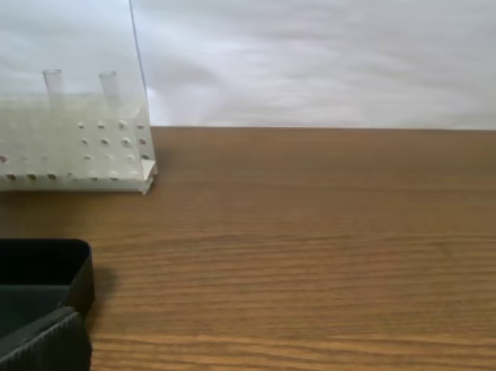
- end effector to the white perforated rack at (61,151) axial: 0.317 metres
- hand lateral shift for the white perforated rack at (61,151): Left: 0.267 metres
